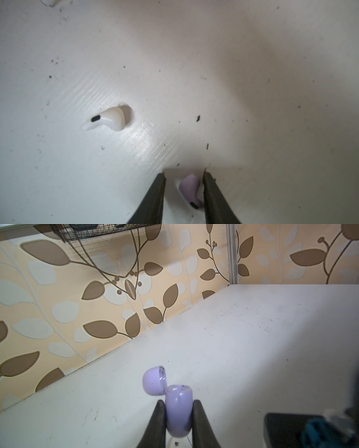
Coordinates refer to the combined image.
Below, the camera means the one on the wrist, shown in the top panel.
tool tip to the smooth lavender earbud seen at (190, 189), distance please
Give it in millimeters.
About 8 mm from the smooth lavender earbud seen at (190, 189).

